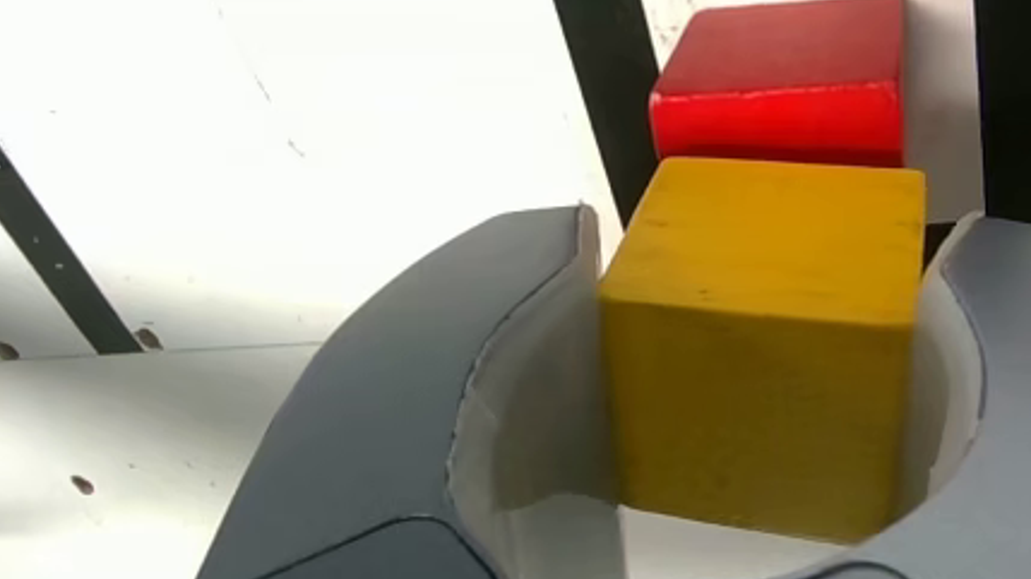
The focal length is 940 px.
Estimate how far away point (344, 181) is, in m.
0.234
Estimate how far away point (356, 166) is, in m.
0.229
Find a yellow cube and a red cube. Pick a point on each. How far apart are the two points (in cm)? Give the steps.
Yellow cube: at (763, 342), depth: about 11.4 cm
Red cube: at (782, 90), depth: about 14.9 cm
Difference across the image: about 4.0 cm
Depth difference = 14.9 - 11.4 = 3.5 cm
Straight-line distance = sqrt(difference across the image^2 + depth difference^2) = sqrt(4.0^2 + 3.5^2) = 5.3 cm
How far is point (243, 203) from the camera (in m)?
0.246
